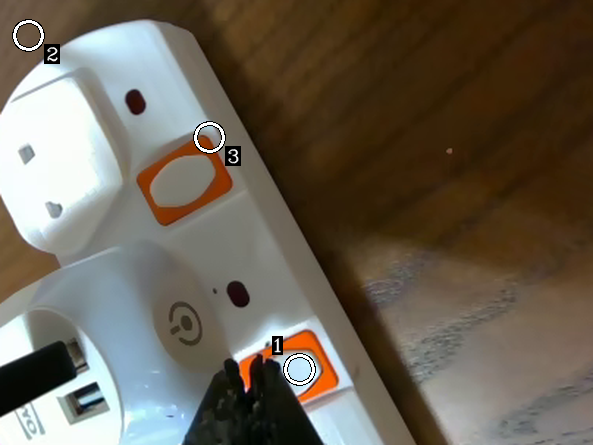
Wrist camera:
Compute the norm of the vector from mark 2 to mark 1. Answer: 0.149 meters
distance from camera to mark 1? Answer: 0.119 meters
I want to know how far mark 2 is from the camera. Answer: 0.163 meters
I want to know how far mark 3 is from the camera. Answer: 0.118 meters
